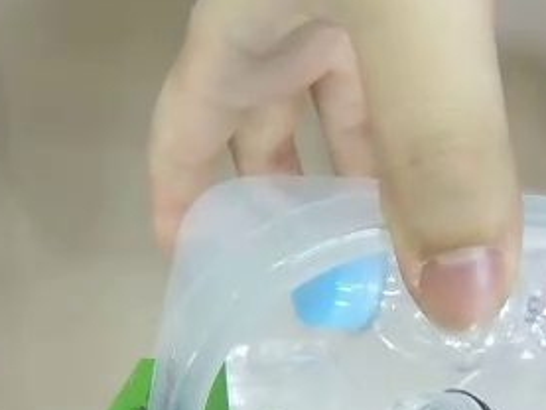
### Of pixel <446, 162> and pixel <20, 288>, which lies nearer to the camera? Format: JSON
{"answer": "pixel <446, 162>"}

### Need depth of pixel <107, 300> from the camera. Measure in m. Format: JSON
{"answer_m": 0.32}

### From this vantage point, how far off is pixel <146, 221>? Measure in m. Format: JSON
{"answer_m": 0.32}

